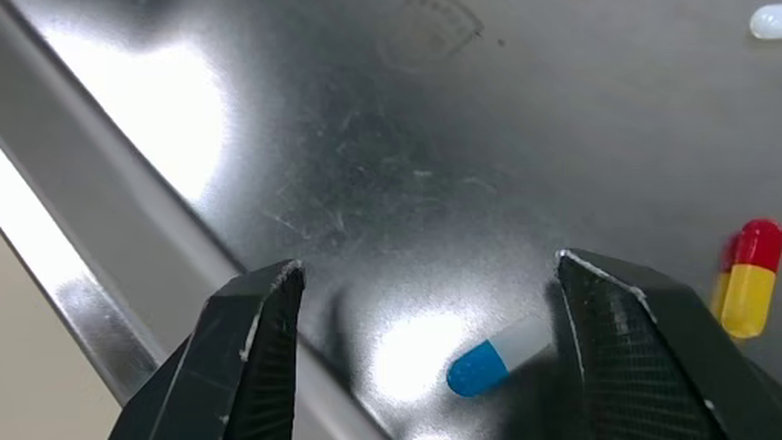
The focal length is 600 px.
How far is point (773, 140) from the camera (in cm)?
12.0
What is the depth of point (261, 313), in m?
0.077
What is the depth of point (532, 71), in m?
0.133
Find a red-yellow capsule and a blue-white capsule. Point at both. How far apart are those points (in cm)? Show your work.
Red-yellow capsule: pixel (747, 278), depth ~ 10.7 cm
Blue-white capsule: pixel (496, 356), depth ~ 11.4 cm
Difference across the image ~ 4.7 cm
Depth difference = 11.4 - 10.7 = 0.7 cm
Distance = sqrt(difference across the image**2 + depth difference**2) = sqrt(4.7**2 + 0.7**2) = 4.8 cm
